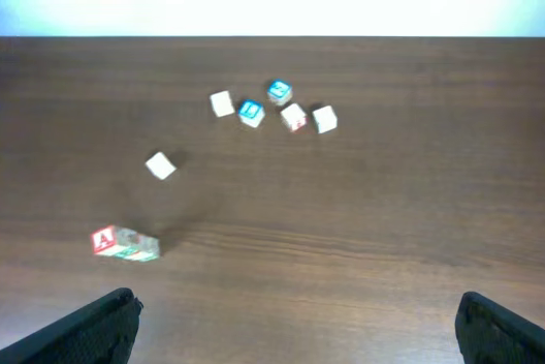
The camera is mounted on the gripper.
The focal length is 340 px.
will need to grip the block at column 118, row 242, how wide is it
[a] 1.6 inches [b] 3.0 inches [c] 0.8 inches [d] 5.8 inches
[a] 1.6 inches
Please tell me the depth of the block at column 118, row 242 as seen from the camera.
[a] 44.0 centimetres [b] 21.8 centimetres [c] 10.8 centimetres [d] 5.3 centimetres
[a] 44.0 centimetres
